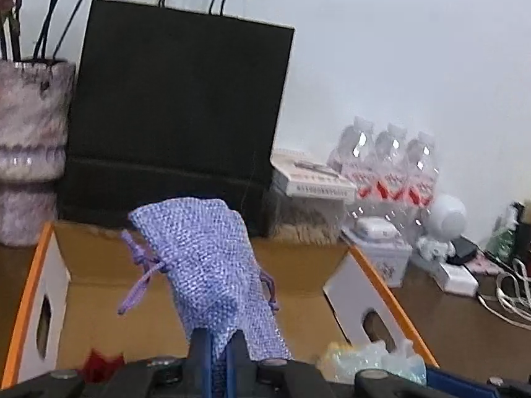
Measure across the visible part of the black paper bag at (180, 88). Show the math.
Physical span: about 25.2 cm
Edge pixels: (76, 74), (282, 102)
Apparent span = sqrt((282 - 76)^2 + (102 - 74)^2) = 208 px
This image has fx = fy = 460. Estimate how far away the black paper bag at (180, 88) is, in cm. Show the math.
Depth = focal length * physical span / apparent span = 460 * 25.2 / 208 = 55.7 cm
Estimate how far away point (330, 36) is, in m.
0.631
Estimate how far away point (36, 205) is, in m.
0.565
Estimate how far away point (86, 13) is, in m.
0.564
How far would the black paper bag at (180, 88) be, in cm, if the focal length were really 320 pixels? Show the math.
Depth = focal length * physical span / apparent span = 320 * 25.2 / 208 = 38.8 cm
